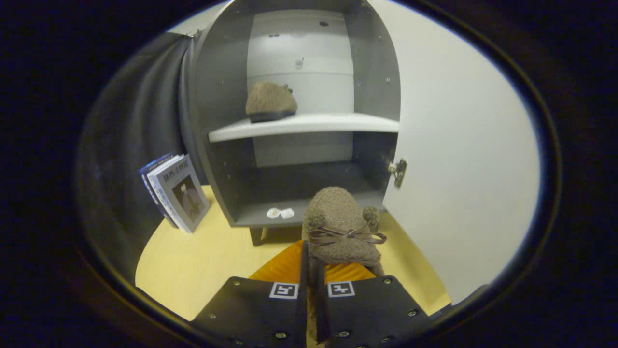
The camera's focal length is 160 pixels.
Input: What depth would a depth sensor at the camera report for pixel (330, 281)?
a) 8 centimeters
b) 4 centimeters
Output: a
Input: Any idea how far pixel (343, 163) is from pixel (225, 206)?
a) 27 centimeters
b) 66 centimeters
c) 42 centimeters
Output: c
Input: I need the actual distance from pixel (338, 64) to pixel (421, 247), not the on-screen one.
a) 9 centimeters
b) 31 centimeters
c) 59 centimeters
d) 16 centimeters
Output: c
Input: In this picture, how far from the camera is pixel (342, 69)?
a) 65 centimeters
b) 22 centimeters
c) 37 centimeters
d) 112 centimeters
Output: c
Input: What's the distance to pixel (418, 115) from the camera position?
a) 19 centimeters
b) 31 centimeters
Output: a
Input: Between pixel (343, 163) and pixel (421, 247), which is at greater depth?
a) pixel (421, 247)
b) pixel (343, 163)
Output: b
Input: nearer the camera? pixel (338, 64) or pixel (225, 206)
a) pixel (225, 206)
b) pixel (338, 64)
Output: a
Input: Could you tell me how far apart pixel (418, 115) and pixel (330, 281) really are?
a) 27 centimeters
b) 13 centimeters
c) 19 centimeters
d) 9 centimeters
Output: a
